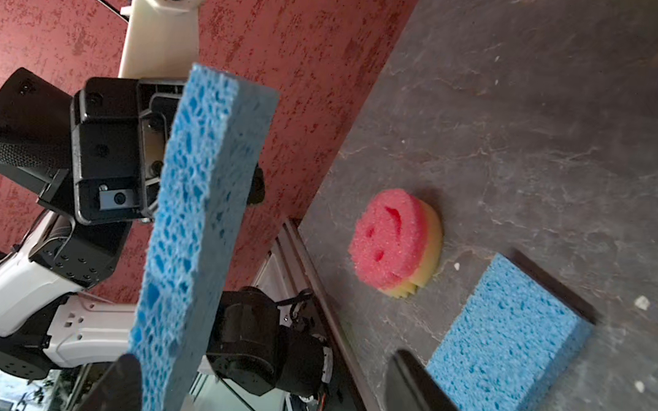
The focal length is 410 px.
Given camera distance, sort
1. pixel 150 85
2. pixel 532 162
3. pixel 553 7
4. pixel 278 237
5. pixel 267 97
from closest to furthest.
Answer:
pixel 267 97 < pixel 150 85 < pixel 532 162 < pixel 553 7 < pixel 278 237

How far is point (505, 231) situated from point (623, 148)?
0.102m

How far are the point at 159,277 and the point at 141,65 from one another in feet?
0.502

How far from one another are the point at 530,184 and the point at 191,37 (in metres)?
0.299

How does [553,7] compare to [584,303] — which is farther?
[553,7]

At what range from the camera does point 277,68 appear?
68.2 centimetres

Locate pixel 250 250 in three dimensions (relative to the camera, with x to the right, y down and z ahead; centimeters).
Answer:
(-15.6, 7.8, 80.5)

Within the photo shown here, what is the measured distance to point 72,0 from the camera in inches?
21.35

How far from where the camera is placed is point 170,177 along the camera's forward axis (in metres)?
0.102

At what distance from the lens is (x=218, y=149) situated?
0.097m

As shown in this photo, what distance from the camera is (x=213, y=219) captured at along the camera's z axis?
10.6cm

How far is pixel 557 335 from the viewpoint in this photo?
31.1 centimetres

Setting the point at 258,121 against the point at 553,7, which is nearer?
the point at 258,121

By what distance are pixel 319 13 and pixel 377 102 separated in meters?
0.176

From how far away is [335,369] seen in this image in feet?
1.644

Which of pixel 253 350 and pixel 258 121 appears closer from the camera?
pixel 258 121

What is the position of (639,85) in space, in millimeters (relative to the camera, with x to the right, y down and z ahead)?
(219, -84, 330)

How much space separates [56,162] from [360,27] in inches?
22.83

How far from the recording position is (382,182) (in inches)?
22.27

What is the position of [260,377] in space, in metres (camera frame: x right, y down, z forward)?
(-0.073, 0.160, 0.440)

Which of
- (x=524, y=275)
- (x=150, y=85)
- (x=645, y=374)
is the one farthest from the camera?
(x=524, y=275)

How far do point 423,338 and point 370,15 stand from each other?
50.0 cm

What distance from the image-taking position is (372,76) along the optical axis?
744 mm
